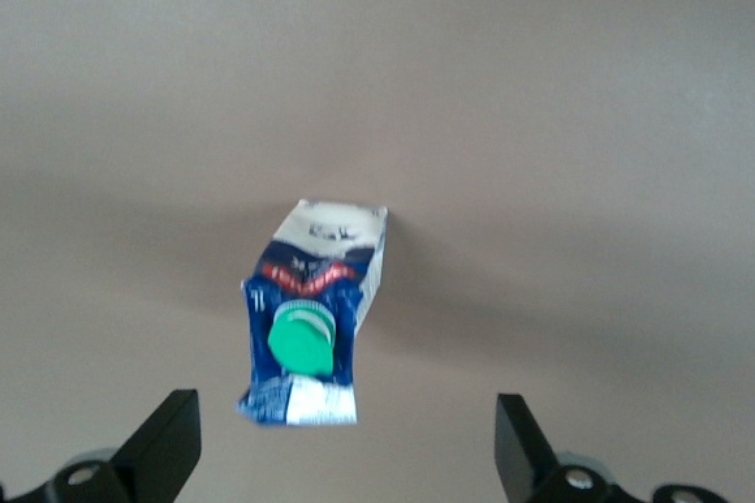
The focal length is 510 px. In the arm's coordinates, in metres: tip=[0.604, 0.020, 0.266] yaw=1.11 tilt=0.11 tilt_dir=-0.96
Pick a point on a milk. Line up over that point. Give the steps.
Milk: at (313, 313)
Where the gripper would land: (380, 258)
Offset right in the image ~ -0.029 m
Offset up in the image ~ -0.003 m
Image right, in the arm's axes = (cos(yaw), sin(yaw)) = (cos(1.11), sin(1.11)) = (0.445, 0.896)
Image up, in the arm's axes = (-sin(yaw), cos(yaw)) = (-0.896, 0.445)
Move = offset right * image right + offset up * image up = -0.029 * (0.445, 0.896) + (-0.003) * (-0.896, 0.445) = (-0.010, -0.027) m
Goal = tip + move = (0.604, 0.020) + (-0.010, -0.027) = (0.594, -0.007) m
Distance to move = sqrt((-0.010)**2 + (-0.027)**2) = 0.029 m
Lined up already (within 0.02 m)? 0.029 >= 0.02, so no
